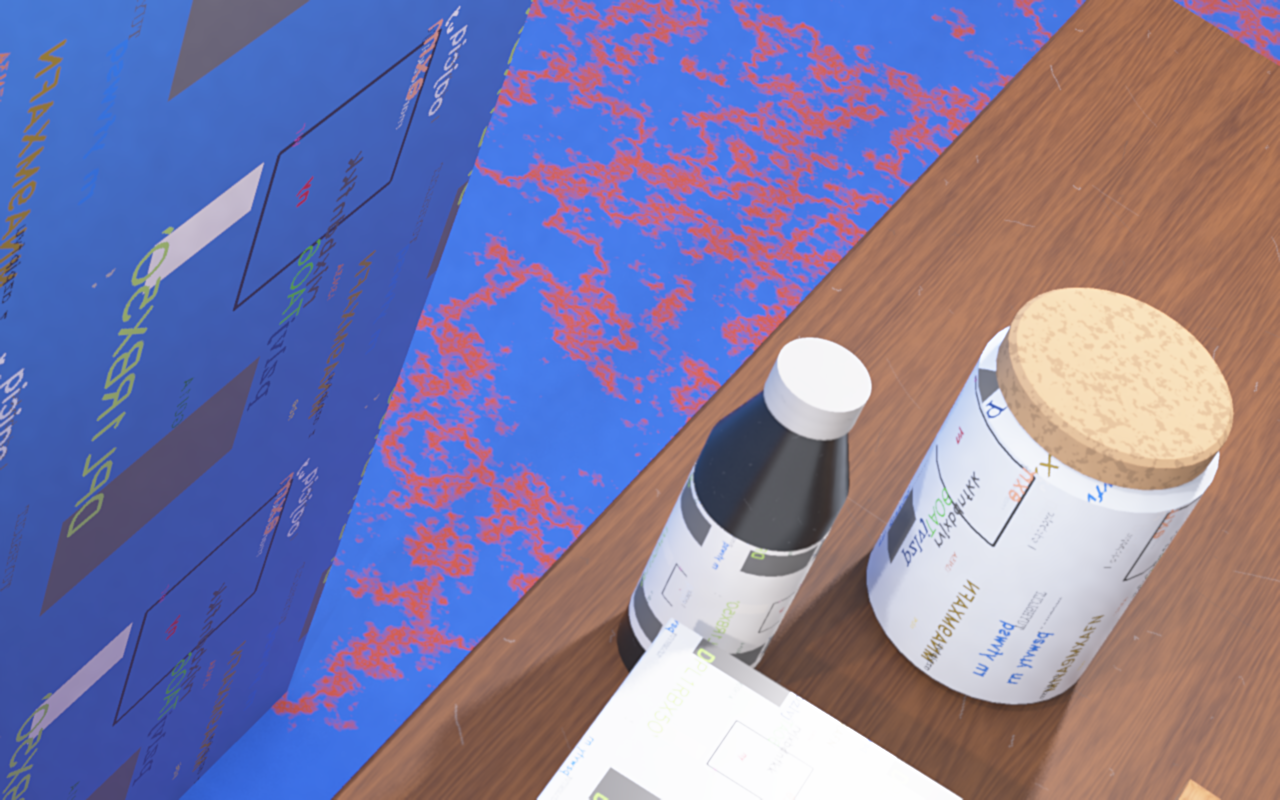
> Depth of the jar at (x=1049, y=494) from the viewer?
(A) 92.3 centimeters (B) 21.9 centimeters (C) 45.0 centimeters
A
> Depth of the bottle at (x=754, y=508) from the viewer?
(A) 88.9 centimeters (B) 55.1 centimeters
A
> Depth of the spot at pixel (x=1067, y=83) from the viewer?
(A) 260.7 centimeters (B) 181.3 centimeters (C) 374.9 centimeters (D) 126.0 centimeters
D
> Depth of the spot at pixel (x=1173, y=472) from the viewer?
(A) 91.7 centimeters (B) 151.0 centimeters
A
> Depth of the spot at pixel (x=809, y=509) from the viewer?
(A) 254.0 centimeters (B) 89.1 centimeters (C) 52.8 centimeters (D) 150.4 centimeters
B
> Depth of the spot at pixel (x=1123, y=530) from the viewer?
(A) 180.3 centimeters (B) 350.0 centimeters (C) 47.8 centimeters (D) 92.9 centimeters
D
